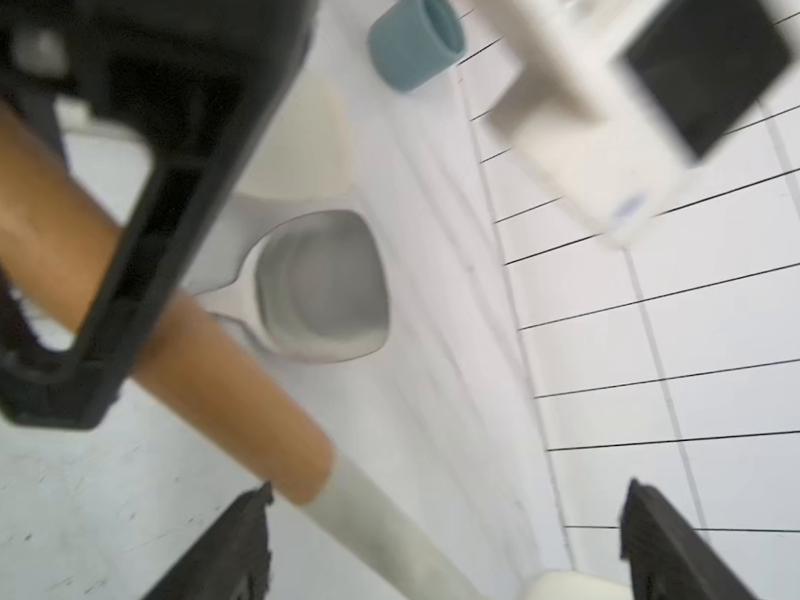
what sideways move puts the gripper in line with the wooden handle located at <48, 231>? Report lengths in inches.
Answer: Looks like 2.6 inches left.
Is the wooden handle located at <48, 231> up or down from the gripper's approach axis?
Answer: It's up in the gripper's frame.
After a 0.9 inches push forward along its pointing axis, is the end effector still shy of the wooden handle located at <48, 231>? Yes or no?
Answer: no
